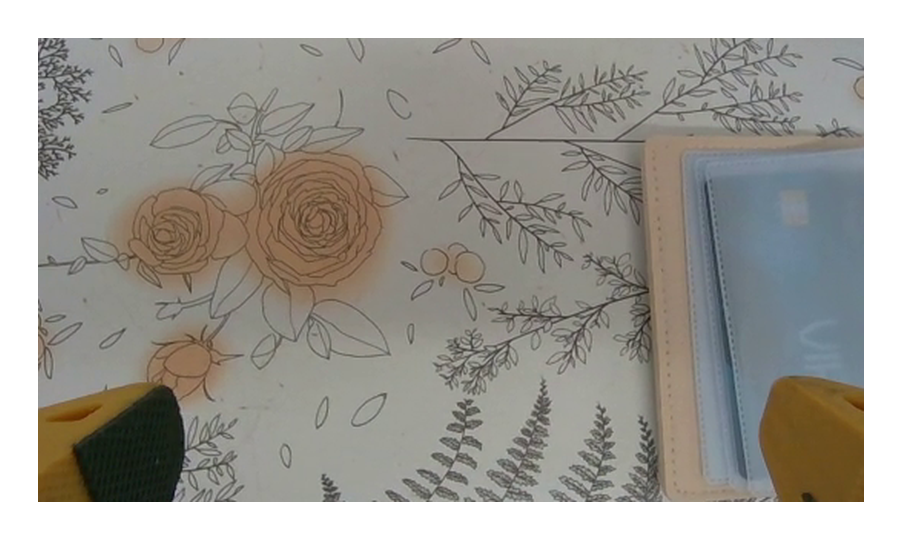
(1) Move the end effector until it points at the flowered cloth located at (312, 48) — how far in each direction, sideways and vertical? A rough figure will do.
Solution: Left: 5cm; up: 3cm
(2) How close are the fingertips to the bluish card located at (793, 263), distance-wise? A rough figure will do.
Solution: Around 14cm
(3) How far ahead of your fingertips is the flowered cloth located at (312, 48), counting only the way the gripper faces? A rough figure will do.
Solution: Around 12cm
